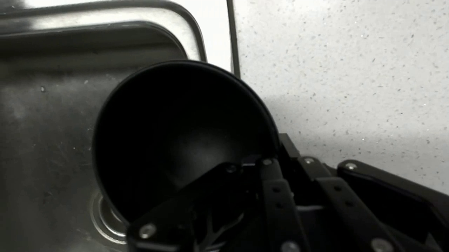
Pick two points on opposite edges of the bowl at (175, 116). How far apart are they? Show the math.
True span ≈ 11.5 cm
Edges: (96, 164), (253, 91)
Apparent span = sqrt((253 - 96)^2 + (164 - 91)^2) = 173 px
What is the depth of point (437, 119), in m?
0.255
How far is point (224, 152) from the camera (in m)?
0.208
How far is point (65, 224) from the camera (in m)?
0.466
